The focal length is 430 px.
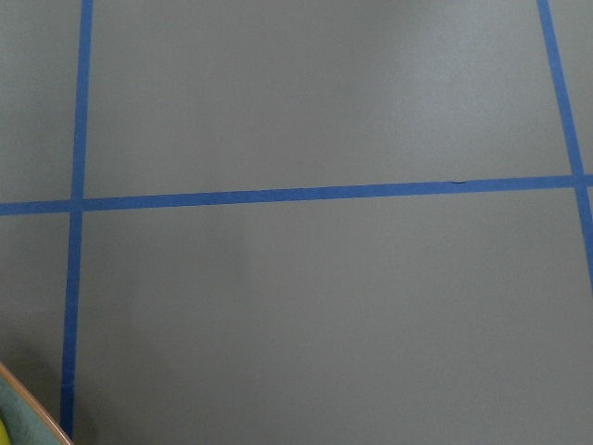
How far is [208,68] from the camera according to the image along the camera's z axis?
36.5cm

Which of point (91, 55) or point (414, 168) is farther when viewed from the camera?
point (91, 55)

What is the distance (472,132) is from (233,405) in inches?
11.17

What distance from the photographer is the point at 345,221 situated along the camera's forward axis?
33.9cm

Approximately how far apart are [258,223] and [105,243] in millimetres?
121

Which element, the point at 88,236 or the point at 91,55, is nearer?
the point at 88,236

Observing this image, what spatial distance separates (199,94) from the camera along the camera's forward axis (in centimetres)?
36.0

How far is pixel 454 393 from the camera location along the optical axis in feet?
1.033

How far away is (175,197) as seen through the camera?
34.5 cm

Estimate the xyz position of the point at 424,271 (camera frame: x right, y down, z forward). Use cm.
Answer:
(9.9, 3.6, 33.1)

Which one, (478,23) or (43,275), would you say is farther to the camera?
(478,23)

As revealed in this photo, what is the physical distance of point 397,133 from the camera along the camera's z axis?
0.351 meters

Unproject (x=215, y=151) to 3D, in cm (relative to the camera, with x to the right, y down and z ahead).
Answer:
(-6.6, -5.9, 35.1)

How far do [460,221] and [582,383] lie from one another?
0.481ft

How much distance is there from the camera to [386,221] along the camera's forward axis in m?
0.339

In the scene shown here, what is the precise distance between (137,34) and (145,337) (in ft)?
0.836

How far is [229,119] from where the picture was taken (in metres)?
0.356

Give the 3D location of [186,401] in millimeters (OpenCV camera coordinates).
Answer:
(-81, 131, 317)

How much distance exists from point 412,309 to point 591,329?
0.440ft

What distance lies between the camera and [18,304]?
0.331 m

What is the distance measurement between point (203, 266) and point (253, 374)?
90mm
